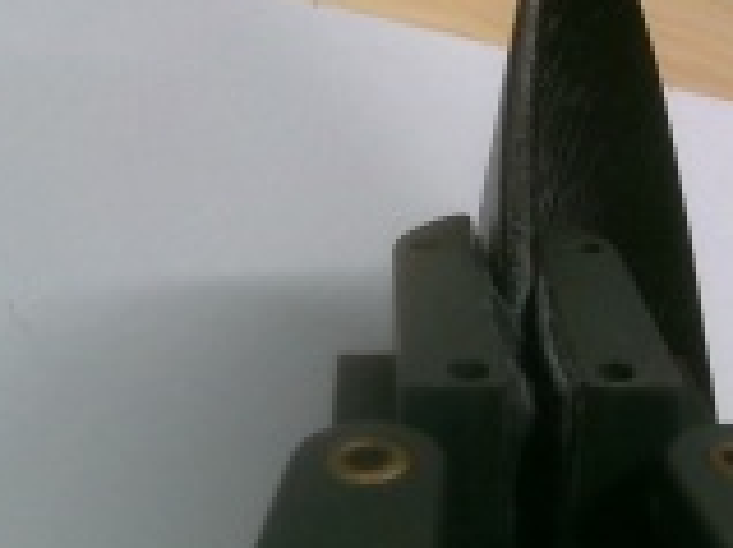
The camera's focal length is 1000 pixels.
(1) Between the spot at pixel (587, 310) and the spot at pixel (288, 412), how much farther out is the latter? Reply in plain English.
Solution: Roughly 157 mm farther from the camera.
(2) What is the direct line distance between the spot at pixel (587, 531) and the spot at pixel (449, 112)? Reply in plain English.
Solution: The distance is about 266 mm.
(3) Which of the spot at pixel (587, 531) and the spot at pixel (449, 112) is the camera farther from? Reply in plain English.
Solution: the spot at pixel (449, 112)
(4) What distance is the spot at pixel (375, 135) from the camera at? Reply in plain English.
Solution: Around 309 mm.
(5) Compared with the spot at pixel (301, 425), is the spot at pixel (288, 531) closer to the camera? Answer yes or no.
Solution: yes
